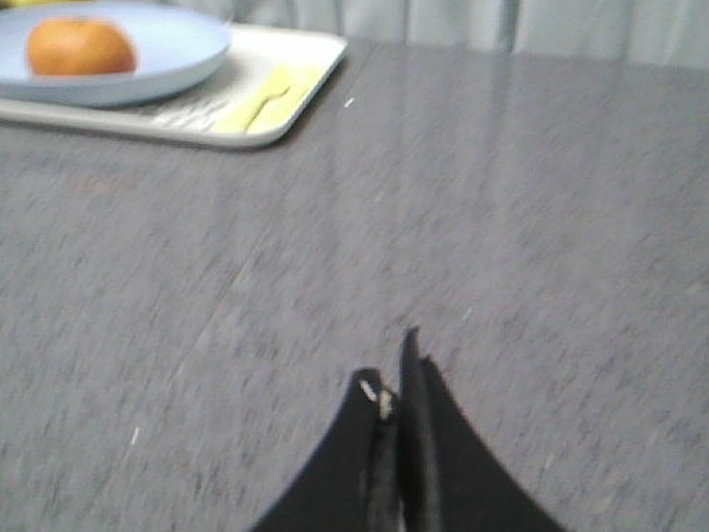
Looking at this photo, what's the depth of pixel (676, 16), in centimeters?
66.5 centimeters

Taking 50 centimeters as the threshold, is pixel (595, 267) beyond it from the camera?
No

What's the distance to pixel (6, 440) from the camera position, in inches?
10.1 inches

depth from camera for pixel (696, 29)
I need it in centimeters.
66.6 centimeters

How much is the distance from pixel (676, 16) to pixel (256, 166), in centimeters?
46.8 centimeters

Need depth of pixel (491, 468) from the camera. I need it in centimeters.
8.2 centimeters

